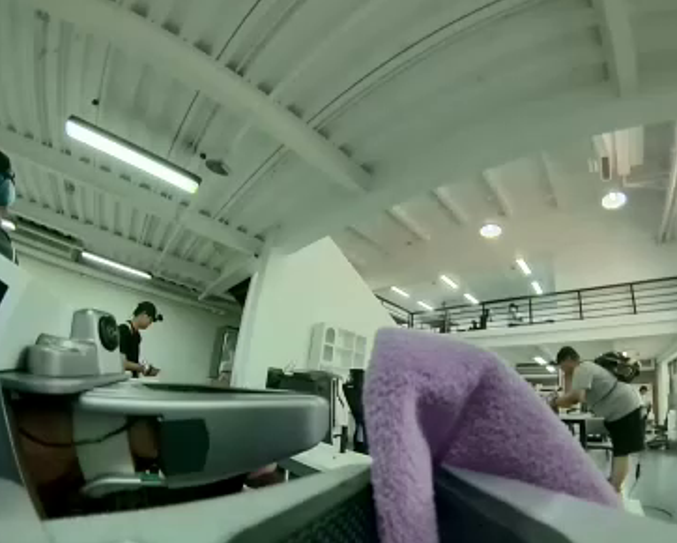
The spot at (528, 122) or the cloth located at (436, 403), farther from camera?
spot at (528, 122)
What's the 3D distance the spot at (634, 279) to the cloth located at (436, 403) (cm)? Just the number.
743
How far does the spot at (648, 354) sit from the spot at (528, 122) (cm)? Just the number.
666
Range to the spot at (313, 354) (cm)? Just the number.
409
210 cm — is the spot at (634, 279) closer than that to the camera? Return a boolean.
False
